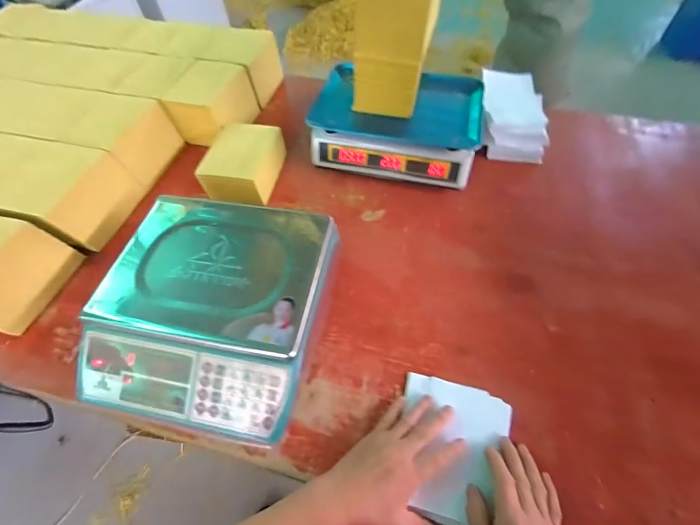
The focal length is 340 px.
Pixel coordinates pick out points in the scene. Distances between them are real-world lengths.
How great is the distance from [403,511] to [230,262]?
0.38 meters

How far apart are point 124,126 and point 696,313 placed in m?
1.03

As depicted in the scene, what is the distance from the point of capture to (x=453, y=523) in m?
0.38

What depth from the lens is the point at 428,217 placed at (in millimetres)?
647

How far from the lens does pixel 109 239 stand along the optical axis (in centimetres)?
64.4

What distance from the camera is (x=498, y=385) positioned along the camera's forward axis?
0.48m

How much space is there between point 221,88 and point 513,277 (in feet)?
2.33

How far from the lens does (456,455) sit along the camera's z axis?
40.4 cm

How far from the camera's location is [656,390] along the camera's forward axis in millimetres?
468

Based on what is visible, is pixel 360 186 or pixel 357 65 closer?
pixel 357 65

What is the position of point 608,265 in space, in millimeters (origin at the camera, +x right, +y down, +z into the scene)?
(454, 4, 593)

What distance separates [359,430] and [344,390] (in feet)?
0.19

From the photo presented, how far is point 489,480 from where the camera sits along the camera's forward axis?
39.6cm

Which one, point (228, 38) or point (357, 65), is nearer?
point (357, 65)

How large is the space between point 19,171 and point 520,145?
3.099 feet

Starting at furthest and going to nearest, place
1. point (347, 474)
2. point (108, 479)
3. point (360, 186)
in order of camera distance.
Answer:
point (108, 479) > point (360, 186) > point (347, 474)

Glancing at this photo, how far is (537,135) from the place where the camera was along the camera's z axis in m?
0.70

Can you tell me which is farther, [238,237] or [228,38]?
[228,38]

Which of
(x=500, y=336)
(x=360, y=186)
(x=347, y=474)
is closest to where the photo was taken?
(x=347, y=474)

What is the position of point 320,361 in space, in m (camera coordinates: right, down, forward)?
(-0.043, 0.147, 0.498)

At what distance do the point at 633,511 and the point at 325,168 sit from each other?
700 mm

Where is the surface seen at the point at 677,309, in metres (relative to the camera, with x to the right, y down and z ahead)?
(0.519, 0.074, 0.533)

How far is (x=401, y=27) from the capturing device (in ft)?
1.78
